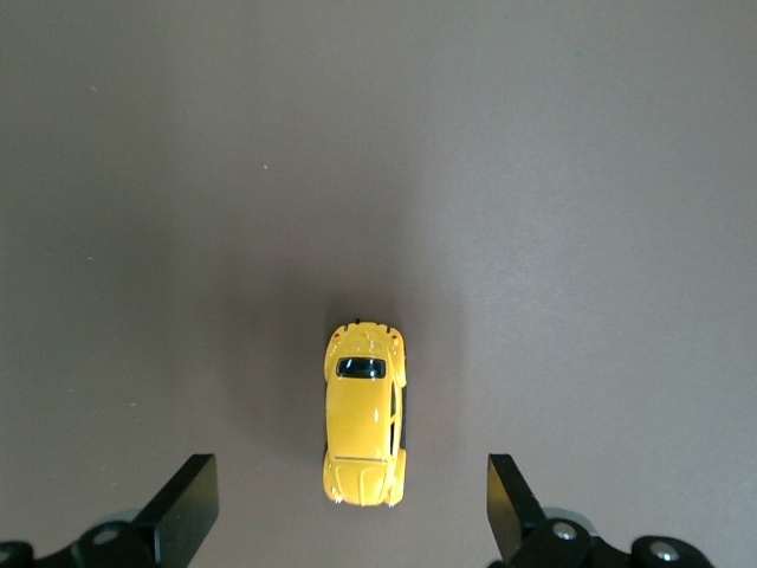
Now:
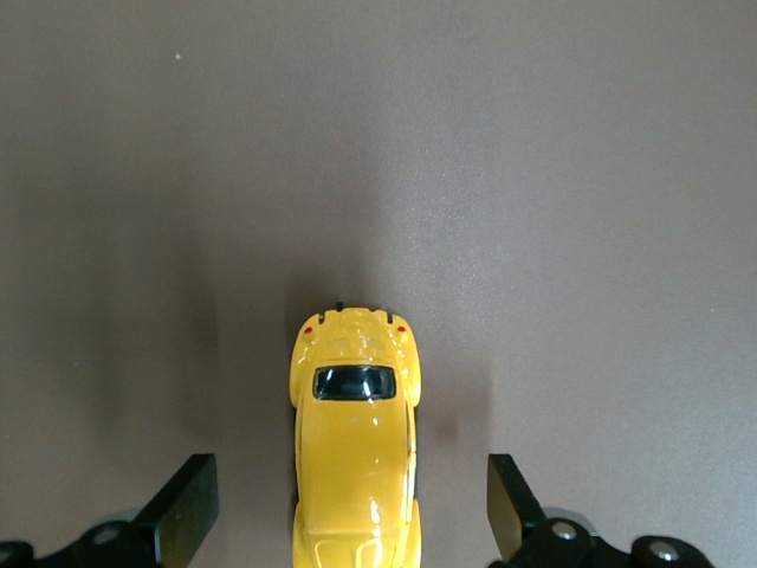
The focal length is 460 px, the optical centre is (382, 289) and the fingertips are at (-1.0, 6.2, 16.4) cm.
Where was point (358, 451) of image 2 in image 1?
[362, 410]
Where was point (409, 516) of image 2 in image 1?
[395, 455]
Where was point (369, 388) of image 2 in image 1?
[372, 372]
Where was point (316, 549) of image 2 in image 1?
[336, 472]
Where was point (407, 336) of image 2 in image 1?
[398, 341]
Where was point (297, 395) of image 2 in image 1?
[328, 375]
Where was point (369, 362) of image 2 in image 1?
[371, 356]
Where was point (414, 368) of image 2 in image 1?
[401, 362]
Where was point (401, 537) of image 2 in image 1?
[389, 468]
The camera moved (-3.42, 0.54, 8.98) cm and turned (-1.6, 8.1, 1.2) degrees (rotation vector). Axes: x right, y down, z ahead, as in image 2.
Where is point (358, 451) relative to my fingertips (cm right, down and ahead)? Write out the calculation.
Same point in image 1: (362, 410)
Lens distortion: small
With the camera's turn undone = (362, 410) rotated by (1.6, -8.1, -1.2) degrees = (299, 399)
Parallax in x = 299 - 358 = -59 px
Pixels from centre = 299 - 382 = -83 px
Depth = (focal length * move right - pixels from centre * move ahead) / parallax = (460 * (-3.42) - (-83) * 8.98) / (-59) = (-1573.2 - (-745.34)) / (-59) = -827.86 / (-59) = 14.0 cm
Right of the camera = (x - centre x) * depth / focal length = (358 - 382) * 14.0 / 460 = -0.7 cm
Down from the camera = (y - centre y) * depth / focal length = (451 - 289) * 14.0 / 460 = 4.9 cm
From the fingertips = (right, down, depth) - fingertips = (-0.7, 4.9, 14.0) - (-1.0, 6.2, 16.4) = (0.3, -1.3, -2.4) cm
Would the fingertips close on that exact spot? maybe
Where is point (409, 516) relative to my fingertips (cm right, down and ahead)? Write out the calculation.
Same point in image 1: (395, 455)
Lens distortion: small
With the camera's turn undone = (395, 455) rotated by (1.6, -8.1, -1.2) degrees = (333, 442)
Parallax in x = 333 - 409 = -76 px
Pixels from centre = 333 - 382 = -49 px
Depth = (focal length * move right - pixels from centre * move ahead) / parallax = (460 * (-3.42) - (-49) * 8.98) / (-76) = (-1573.2 - (-440.02)) / (-76) = -1133.18 / (-76) = 14.9 cm
Right of the camera = (x - centre x) * depth / focal length = (409 - 382) * 14.9 / 460 = 0.9 cm
Down from the camera = (y - centre y) * depth / focal length = (516 - 289) * 14.9 / 460 = 7.4 cm
From the fingertips = (right, down, depth) - fingertips = (0.9, 7.4, 14.9) - (-1.0, 6.2, 16.4) = (1.9, 1.2, -1.5) cm
Would the fingertips close on that exact spot? maybe
